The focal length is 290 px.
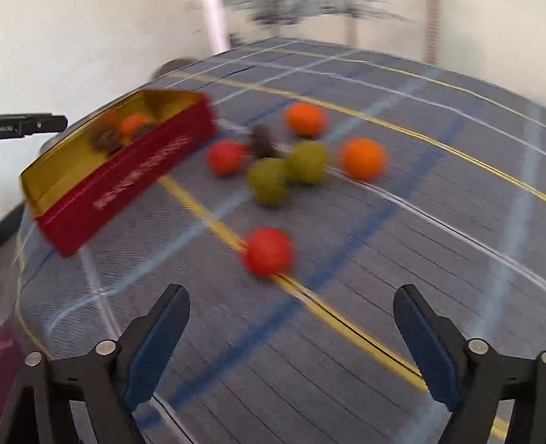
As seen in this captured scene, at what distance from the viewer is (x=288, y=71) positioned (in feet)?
1.543

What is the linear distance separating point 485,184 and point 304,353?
0.217 m

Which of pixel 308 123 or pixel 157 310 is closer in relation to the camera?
pixel 157 310

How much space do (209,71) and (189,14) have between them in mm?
1429

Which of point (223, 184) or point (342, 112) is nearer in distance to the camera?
point (223, 184)

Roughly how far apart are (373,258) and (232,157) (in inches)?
5.85

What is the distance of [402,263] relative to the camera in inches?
6.83

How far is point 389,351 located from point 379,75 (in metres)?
0.441

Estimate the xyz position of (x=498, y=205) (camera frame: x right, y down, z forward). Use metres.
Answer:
(0.192, -0.012, 0.190)

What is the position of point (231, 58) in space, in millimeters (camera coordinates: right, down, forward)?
(-106, -390, 608)

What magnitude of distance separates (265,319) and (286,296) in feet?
0.066

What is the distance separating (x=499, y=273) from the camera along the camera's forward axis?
150mm

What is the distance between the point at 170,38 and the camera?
4.898 feet

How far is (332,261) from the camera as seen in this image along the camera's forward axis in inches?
7.25

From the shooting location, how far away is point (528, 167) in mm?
215

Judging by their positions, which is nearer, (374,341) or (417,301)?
(417,301)

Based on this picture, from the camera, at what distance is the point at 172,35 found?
1487mm

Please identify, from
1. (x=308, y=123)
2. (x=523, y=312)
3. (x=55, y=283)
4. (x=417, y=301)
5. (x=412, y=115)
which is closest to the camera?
(x=417, y=301)

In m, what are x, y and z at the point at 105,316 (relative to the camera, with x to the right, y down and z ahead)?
(-0.121, 0.069, 0.175)

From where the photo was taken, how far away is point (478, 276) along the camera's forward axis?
6.05 inches

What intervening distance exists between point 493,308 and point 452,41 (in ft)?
2.792

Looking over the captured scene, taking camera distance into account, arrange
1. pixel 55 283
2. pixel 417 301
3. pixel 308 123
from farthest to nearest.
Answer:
1. pixel 308 123
2. pixel 55 283
3. pixel 417 301

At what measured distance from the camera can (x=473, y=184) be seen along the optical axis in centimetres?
21.2
